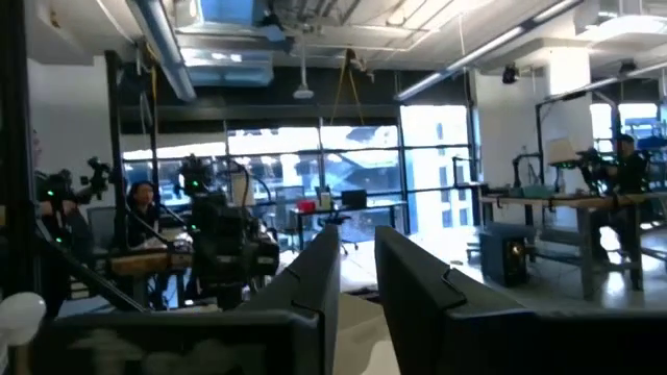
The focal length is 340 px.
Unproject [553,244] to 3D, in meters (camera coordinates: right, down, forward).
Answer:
(2.189, 0.574, 3.317)

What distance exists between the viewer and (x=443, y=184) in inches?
192.06

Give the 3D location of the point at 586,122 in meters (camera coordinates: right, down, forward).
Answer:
(3.015, -0.754, 3.982)

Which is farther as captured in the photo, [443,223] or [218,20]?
[443,223]

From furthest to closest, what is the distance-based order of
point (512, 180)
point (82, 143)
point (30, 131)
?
point (512, 180)
point (82, 143)
point (30, 131)

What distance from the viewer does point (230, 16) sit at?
3.405 meters

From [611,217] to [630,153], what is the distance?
2.165ft

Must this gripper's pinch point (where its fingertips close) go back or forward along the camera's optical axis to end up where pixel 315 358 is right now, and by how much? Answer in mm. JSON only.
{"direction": "back", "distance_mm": 58}

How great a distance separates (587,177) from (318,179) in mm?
2993

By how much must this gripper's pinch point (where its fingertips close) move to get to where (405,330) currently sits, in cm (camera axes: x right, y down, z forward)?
(0.8, 1.7, -2.5)

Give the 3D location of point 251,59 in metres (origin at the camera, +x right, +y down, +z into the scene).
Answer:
(-0.978, -1.539, 4.130)

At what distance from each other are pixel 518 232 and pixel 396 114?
2.347m

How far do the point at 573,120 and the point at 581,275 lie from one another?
2.047m

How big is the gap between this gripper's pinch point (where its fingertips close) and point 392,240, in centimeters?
1.4

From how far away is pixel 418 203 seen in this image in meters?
4.811

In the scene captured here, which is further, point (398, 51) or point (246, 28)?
point (398, 51)

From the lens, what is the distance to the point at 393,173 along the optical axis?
4.837 meters

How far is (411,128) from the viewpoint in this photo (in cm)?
488.5

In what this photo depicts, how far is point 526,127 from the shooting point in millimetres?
4386

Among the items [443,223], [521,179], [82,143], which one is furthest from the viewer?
[443,223]

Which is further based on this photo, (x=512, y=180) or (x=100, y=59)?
(x=512, y=180)

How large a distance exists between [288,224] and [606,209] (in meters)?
3.356

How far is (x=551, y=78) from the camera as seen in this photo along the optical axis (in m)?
4.251

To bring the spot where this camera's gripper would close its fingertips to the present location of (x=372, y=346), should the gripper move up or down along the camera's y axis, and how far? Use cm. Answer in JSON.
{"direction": "down", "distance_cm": 21.3}

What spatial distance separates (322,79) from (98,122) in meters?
2.772

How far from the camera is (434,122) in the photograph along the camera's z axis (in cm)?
492.5

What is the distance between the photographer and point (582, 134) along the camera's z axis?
13.046 ft
